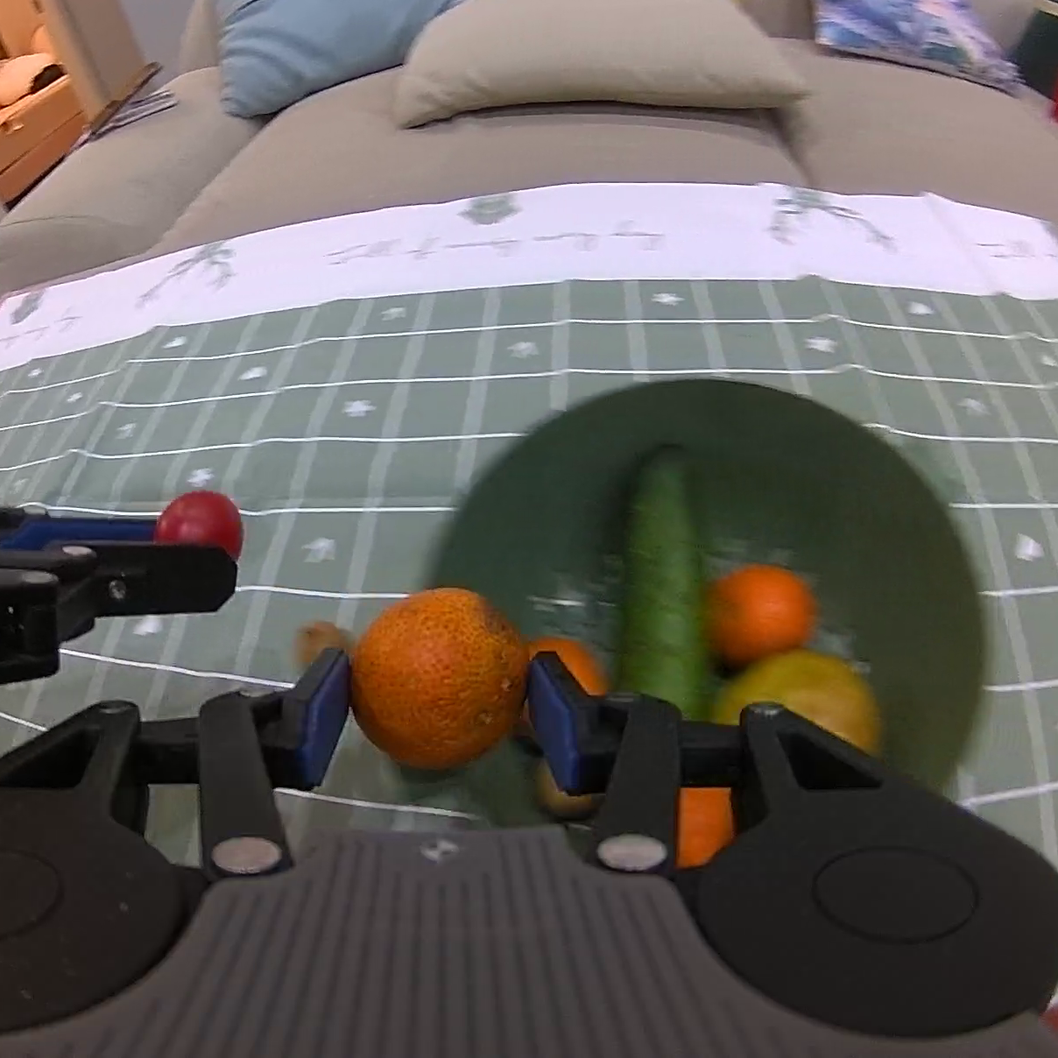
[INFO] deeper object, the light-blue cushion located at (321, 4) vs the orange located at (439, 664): light-blue cushion
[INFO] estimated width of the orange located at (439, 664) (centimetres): 4
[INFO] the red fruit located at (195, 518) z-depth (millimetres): 172
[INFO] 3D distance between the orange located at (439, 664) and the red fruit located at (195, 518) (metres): 0.08
